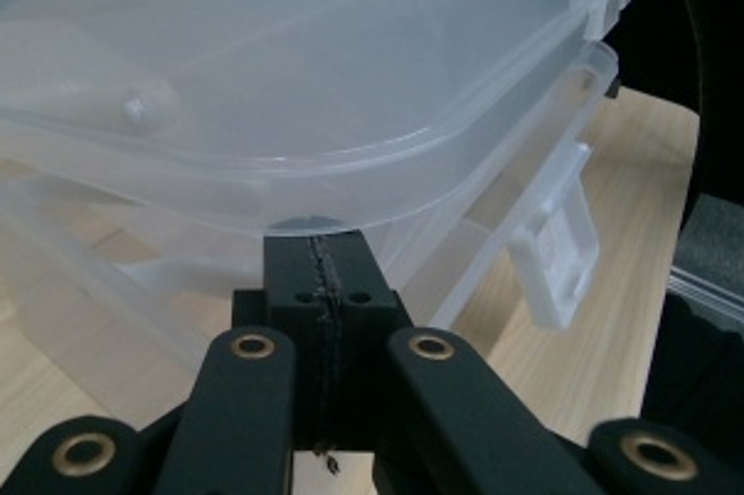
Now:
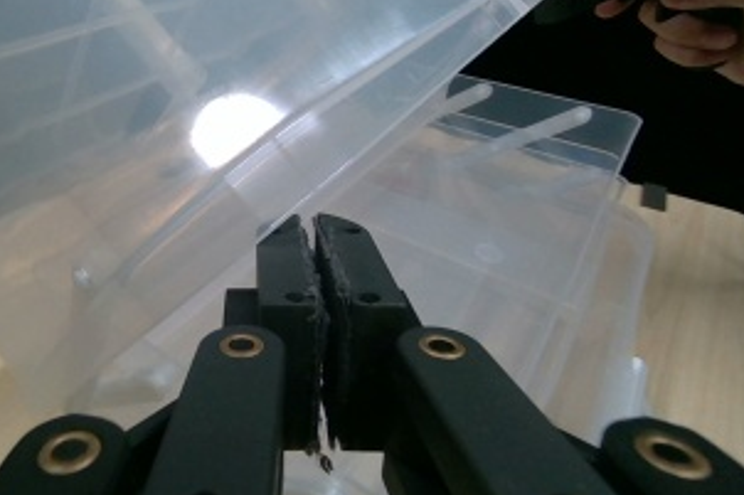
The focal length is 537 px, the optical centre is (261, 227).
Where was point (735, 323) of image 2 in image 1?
[659, 193]
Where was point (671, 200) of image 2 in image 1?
[623, 92]
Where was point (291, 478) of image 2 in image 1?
[191, 262]
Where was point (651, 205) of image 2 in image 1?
[601, 98]
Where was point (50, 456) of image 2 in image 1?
on the gripper
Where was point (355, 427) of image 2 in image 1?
on the gripper
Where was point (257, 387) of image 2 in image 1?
on the gripper
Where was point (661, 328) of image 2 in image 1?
[589, 190]
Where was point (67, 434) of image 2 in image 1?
on the gripper
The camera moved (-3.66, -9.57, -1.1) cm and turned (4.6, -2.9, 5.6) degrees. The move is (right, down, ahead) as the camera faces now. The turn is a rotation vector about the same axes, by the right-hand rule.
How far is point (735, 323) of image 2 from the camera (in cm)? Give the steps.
In image 1: (659, 193)
Lens distortion: small
Without the rotation = (659, 193) rotated by (-4.6, 2.9, -5.6) degrees = (697, 194)
Parallax in y = 194 - 323 = -129 px
Pixels from centre = 194 - 227 = -33 px
Depth = (focal length * move down - pixels from centre * move ahead) / parallax = (537 * (-9.57) - (-33) * (-1.1)) / (-129) = (-5139.09 - 36.3) / (-129) = -5175.39 / (-129) = 40.1 cm
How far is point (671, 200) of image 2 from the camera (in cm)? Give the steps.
In image 1: (623, 92)
Lens distortion: small
Without the rotation = (623, 92) rotated by (-4.6, 2.9, -5.6) degrees = (643, 97)
Parallax in y = 97 - 200 = -103 px
Pixels from centre = 97 - 227 = -130 px
Depth = (focal length * move down - pixels from centre * move ahead) / parallax = (537 * (-9.57) - (-130) * (-1.1)) / (-103) = (-5139.09 - 143) / (-103) = -5282.09 / (-103) = 51.3 cm
